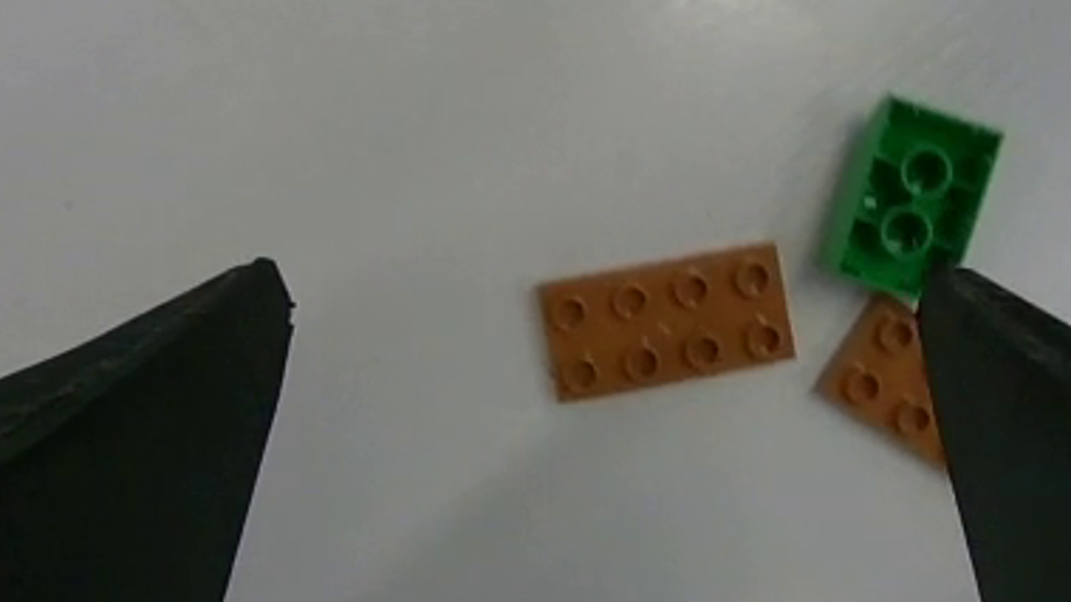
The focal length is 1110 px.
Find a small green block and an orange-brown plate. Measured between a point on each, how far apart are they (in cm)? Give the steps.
Small green block: at (916, 190), depth ~ 28.4 cm
Orange-brown plate: at (668, 326), depth ~ 29.0 cm
Difference across the image ~ 7.3 cm
Depth difference = 29.0 - 28.4 = 0.6 cm
Distance = sqrt(difference across the image**2 + depth difference**2) = sqrt(7.3**2 + 0.6**2) = 7.3 cm
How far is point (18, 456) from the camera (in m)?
0.09
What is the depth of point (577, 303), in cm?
29.0
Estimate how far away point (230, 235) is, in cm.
29.1
